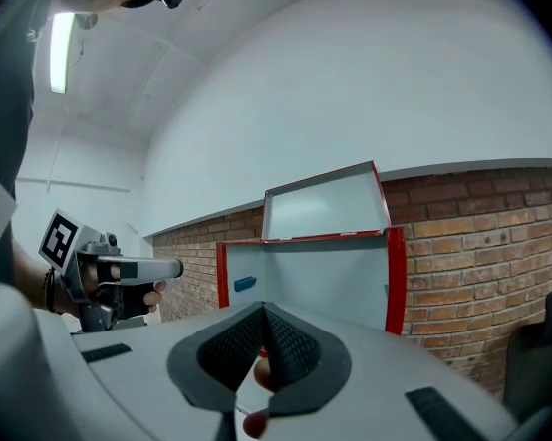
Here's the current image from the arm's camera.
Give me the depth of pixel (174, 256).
The depth is 129.0 centimeters.

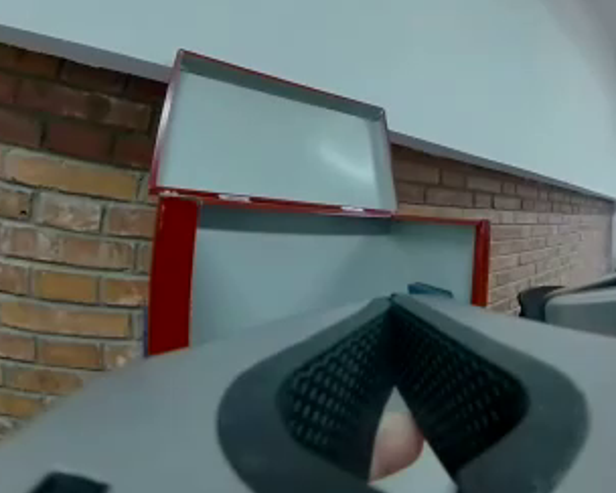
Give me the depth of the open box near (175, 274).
The depth is 18.4 centimeters.

